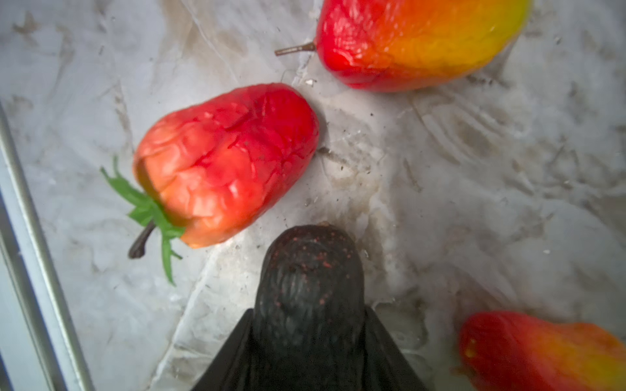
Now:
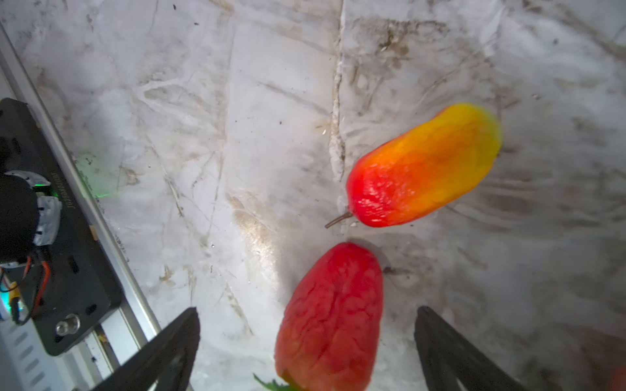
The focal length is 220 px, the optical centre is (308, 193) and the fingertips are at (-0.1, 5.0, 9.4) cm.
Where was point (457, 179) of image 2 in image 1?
[459, 38]
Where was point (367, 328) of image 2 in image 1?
[274, 177]
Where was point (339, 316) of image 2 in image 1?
[244, 135]
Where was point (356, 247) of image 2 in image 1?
[301, 98]
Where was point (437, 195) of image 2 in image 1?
[427, 48]
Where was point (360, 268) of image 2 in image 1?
[295, 113]
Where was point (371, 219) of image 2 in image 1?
[339, 48]
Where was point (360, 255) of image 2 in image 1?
[302, 105]
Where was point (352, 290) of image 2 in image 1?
[273, 124]
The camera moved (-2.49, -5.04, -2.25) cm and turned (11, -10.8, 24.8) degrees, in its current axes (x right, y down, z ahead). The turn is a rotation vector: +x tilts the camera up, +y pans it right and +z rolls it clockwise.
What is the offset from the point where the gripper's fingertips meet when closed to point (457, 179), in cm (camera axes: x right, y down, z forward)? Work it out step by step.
Match in image 1: (459, 38)
Lens distortion: small
With the camera's turn undone = (459, 38) rotated by (-11, 10.8, -24.8) degrees = (427, 26)
Parallax in y = 26 - 179 = -153 px
Pixels from centre = 26 - 193 = -167 px
Depth = (focal length × move down - pixels from centre × move ahead) / parallax = (220 × (-5.04) - (-167) × (-2.25)) / (-153) = (-1108.8 - 375.75) / (-153) = -1484.55 / (-153) = 9.7 cm
Right of the camera = (x - centre x) × depth / focal length = (457 - 308) × 9.7 / 220 = 6.6 cm
Down from the camera = (y - centre y) × depth / focal length = (179 - 193) × 9.7 / 220 = -0.6 cm
From the fingertips = (right, down, depth) - fingertips = (6.6, -0.6, 9.7) - (-0.1, 5.0, 9.4) = (6.7, -5.6, 0.3) cm
Between the fingers? no
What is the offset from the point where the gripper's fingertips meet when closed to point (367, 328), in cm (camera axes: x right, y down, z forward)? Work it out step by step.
Match in image 1: (274, 177)
Lens distortion: small
With the camera's turn undone = (274, 177) rotated by (-11, 10.8, -24.8) degrees = (320, 225)
Parallax in y = 225 - 328 = -103 px
Pixels from centre = 225 - 193 = 32 px
Depth = (focal length × move down - pixels from centre × move ahead) / parallax = (220 × (-5.04) - 32 × (-2.25)) / (-103) = (-1108.8 - (-72)) / (-103) = -1036.8 / (-103) = 10.1 cm
Right of the camera ≈ 2.7 cm
Down from the camera ≈ 5.8 cm
From the fingertips = (right, down, depth) - fingertips = (2.7, 5.8, 10.1) - (-0.1, 5.0, 9.4) = (2.8, 0.8, 0.7) cm
Between the fingers? maybe
